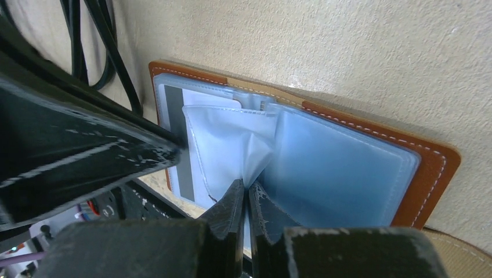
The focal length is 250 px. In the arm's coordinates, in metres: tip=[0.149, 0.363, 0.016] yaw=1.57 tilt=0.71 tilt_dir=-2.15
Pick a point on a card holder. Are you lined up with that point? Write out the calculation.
Card holder: pixel (429, 174)
Where the gripper would land if it went straight down: (254, 181)
Error right in the picture ≈ 0.081 m
Error up in the picture ≈ 0.038 m
Picture right, in the arm's axes = (cos(yaw), sin(yaw)) = (cos(1.57), sin(1.57)) = (0.001, 1.000)
Picture up, in the arm's axes = (-sin(yaw), cos(yaw)) = (-1.000, 0.001)
Move = error right × picture right + error up × picture up = 0.081 × (0.001, 1.000) + 0.038 × (-1.000, 0.001) = (-0.038, 0.081) m
Target = tip + move = (0.149, 0.363) + (-0.038, 0.081) = (0.111, 0.444) m
Distance to move = √((-0.038)² + 0.081²) = 0.089 m
Lined up (within 0.02 m)? 0.089 ≥ 0.02, so no
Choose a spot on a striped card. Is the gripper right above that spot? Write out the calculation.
Striped card: pixel (176, 110)
Where the gripper would land if it went straight down: (254, 181)
Error right in the picture ≈ -0.046 m
Error up in the picture ≈ 0.040 m
Picture right, in the arm's axes = (cos(yaw), sin(yaw)) = (cos(1.57), sin(1.57)) = (0.001, 1.000)
Picture up, in the arm's axes = (-sin(yaw), cos(yaw)) = (-1.000, 0.001)
Move = error right × picture right + error up × picture up = -0.046 × (0.001, 1.000) + 0.040 × (-1.000, 0.001) = (-0.040, -0.046) m
Target = tip + move = (0.149, 0.363) + (-0.040, -0.046) = (0.109, 0.317) m
Distance to move = √((-0.040)² + (-0.046)²) = 0.061 m
Lined up (within 0.02 m)? 0.061 ≥ 0.02, so no
